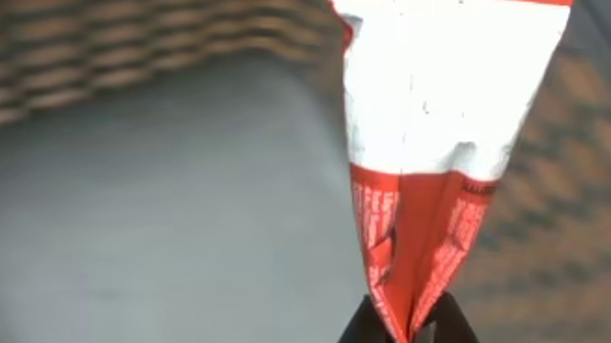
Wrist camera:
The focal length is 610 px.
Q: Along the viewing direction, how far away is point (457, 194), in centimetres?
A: 8 cm
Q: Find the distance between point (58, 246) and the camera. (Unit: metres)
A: 0.38 m
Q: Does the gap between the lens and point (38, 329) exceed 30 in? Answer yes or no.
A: no
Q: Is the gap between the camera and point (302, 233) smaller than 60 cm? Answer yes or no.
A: yes
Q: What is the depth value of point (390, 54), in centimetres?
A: 8 cm
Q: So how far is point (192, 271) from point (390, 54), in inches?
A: 13 in
